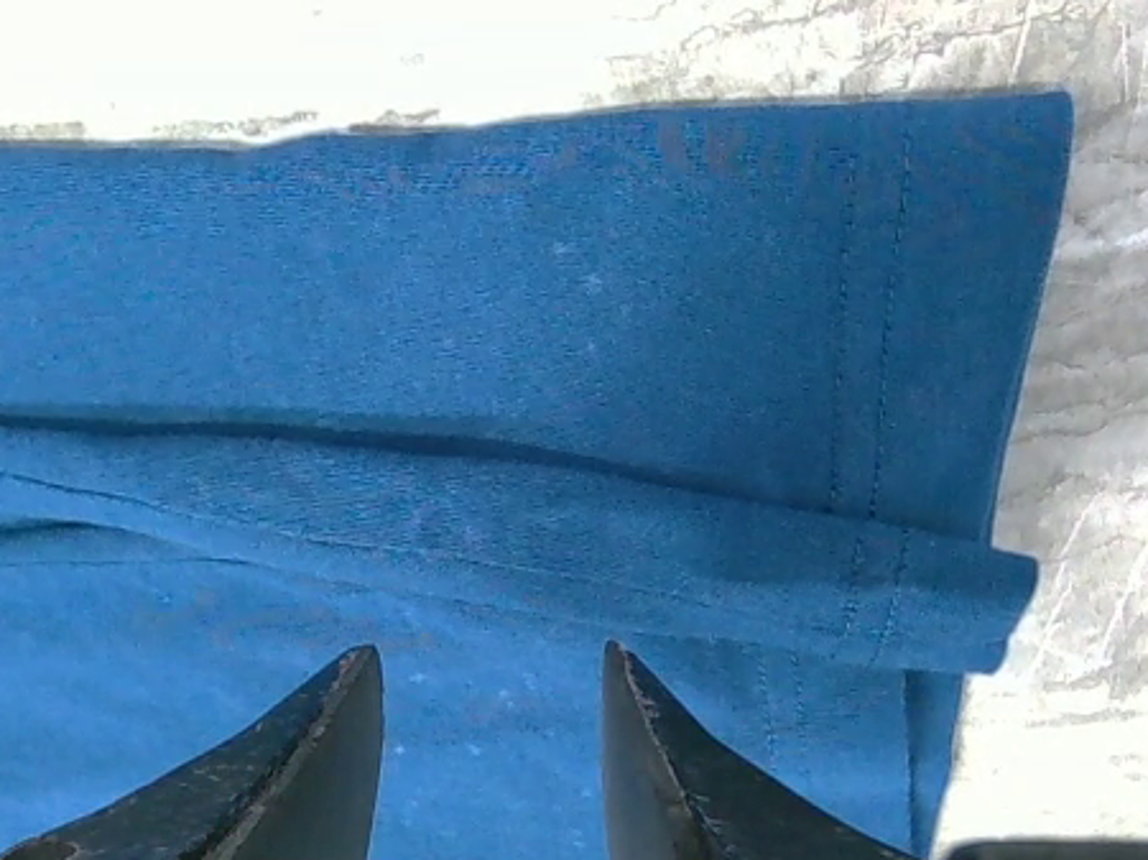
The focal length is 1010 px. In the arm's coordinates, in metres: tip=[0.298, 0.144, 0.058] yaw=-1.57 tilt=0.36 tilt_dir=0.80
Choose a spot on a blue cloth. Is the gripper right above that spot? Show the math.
Blue cloth: pixel (141, 430)
Going straight down, the gripper lands at: (543, 546)
Offset right in the image ≈ -0.082 m
Offset up in the image ≈ 0.007 m
Image right, in the arm's axes = (cos(yaw), sin(yaw)) = (cos(-1.57), sin(-1.57)) = (0.001, -1.000)
Image up, in the arm's axes = (-sin(yaw), cos(yaw)) = (1.000, 0.001)
Move = offset right × image right + offset up × image up = -0.082 × (0.001, -1.000) + 0.007 × (1.000, 0.001) = (0.007, 0.082) m
New position = tip + move = (0.298, 0.144) + (0.007, 0.082) = (0.305, 0.226) m
Length of the move = √(0.007² + 0.082²) = 0.082 m
Lined up (within 0.02 m)? 0.082 ≥ 0.02, so no
